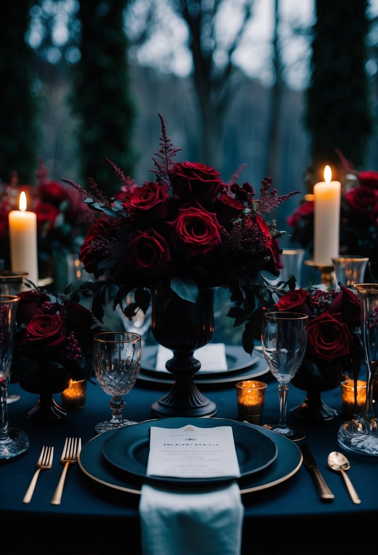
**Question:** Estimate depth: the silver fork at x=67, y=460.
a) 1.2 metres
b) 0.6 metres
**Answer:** a

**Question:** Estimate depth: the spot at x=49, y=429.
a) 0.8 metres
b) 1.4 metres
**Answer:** b

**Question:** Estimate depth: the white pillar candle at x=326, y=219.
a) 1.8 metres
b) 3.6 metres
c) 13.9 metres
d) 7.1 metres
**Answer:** a

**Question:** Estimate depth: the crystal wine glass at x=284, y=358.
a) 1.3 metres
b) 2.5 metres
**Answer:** a

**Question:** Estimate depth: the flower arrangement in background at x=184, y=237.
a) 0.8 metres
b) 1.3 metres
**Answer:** b

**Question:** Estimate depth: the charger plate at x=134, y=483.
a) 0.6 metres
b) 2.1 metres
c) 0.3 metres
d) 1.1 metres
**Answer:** d

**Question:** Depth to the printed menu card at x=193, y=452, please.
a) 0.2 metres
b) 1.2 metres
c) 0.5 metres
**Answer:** b

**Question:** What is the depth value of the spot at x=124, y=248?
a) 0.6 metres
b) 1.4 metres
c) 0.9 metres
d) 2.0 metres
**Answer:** b

